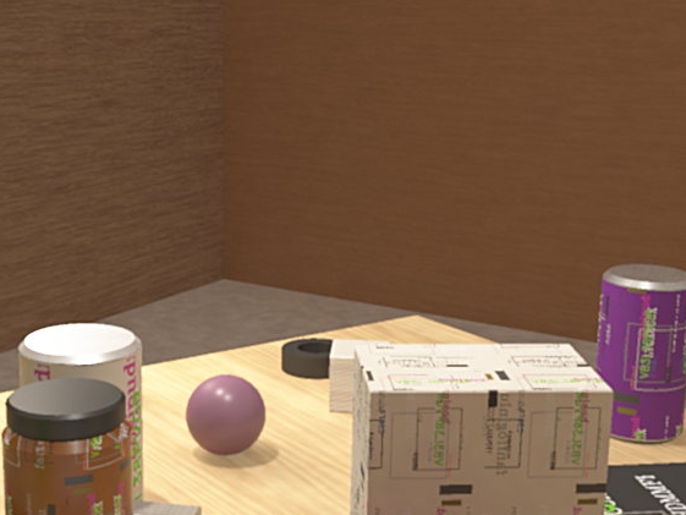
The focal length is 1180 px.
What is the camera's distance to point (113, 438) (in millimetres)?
627

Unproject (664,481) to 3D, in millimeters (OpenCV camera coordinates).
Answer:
(193, 135, 720)

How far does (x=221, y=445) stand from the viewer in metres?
0.809

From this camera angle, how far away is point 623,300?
2.810 ft

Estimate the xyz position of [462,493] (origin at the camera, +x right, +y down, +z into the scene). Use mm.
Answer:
(49, 97, 488)

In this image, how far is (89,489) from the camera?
0.619 metres

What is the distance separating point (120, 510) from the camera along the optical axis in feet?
2.090

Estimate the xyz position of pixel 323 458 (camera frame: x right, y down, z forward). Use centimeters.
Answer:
(-1.4, 14.1, 83.2)

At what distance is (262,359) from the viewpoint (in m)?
1.051

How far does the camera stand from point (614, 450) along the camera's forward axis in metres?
0.861

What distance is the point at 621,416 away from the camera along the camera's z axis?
87.2 centimetres

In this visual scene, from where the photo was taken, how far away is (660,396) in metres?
0.863
